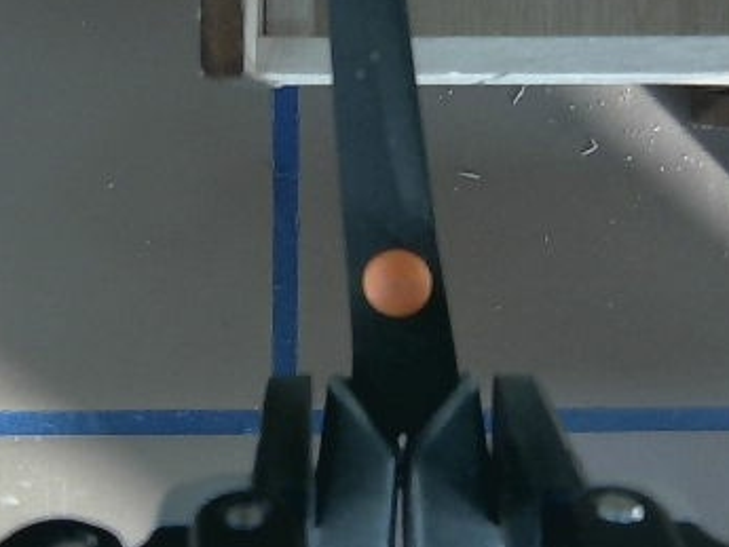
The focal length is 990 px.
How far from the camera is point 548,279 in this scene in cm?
39.6

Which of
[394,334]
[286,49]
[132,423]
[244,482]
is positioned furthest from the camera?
[132,423]

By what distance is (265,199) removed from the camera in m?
0.379

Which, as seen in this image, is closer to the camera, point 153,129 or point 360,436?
point 360,436

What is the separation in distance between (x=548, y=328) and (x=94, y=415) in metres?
0.181

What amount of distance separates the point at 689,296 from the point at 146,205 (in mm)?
218

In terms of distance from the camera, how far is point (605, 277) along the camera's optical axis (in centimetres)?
39.8

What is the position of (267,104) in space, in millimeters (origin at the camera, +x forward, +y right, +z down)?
(373, -37, -65)

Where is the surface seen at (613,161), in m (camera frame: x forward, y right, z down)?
(0.390, 0.098, -0.044)

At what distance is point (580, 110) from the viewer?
1.264ft

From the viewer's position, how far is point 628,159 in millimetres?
391

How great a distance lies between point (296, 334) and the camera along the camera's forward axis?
1.277 ft

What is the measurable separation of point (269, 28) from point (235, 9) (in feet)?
0.095

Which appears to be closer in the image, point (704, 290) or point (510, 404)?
point (510, 404)

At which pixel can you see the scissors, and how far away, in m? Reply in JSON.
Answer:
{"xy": [372, 170], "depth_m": 0.144}

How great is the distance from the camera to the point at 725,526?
421mm

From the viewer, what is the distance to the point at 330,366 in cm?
39.3

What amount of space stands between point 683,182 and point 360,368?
0.283 meters
